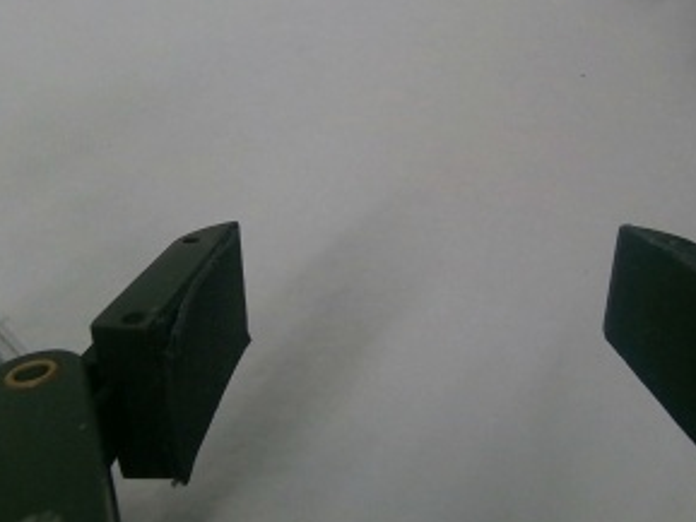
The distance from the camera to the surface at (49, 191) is 6.1in.
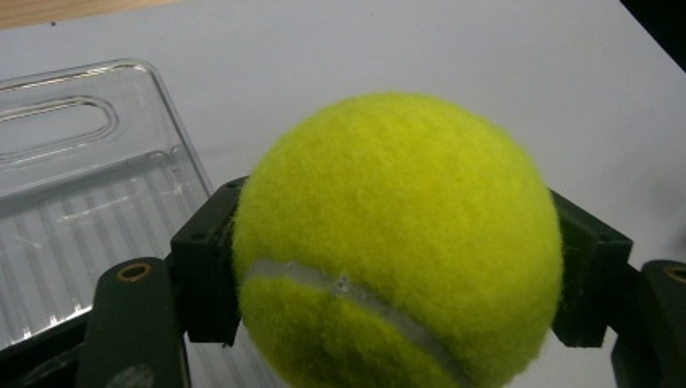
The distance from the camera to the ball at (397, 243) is 2.0in.
